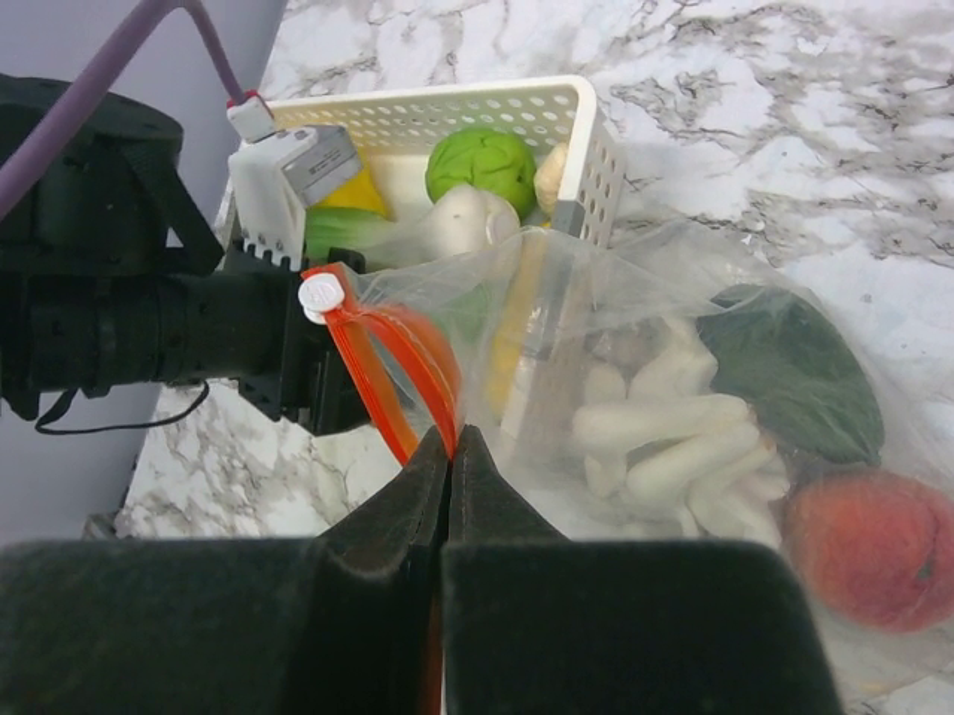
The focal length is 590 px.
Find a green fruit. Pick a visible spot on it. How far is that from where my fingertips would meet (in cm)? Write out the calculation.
Where the fingertips would meet: pixel (456, 438), depth ≈ 14.9 cm
Green fruit: pixel (492, 160), depth ≈ 34.8 cm
Forward = object depth − fingertip depth = 34.8 − 14.9 = 19.9 cm
Right of the fingertips ≈ 1.3 cm
Down from the fingertips ≈ -13.9 cm
Distance = √(forward² + right² + down²) = √(19.9² + 1.3² + (-13.9)²) = 24.3 cm
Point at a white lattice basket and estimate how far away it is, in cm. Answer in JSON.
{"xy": [395, 127], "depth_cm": 40.9}
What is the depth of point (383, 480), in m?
0.443
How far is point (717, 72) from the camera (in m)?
0.338
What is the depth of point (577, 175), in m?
0.289
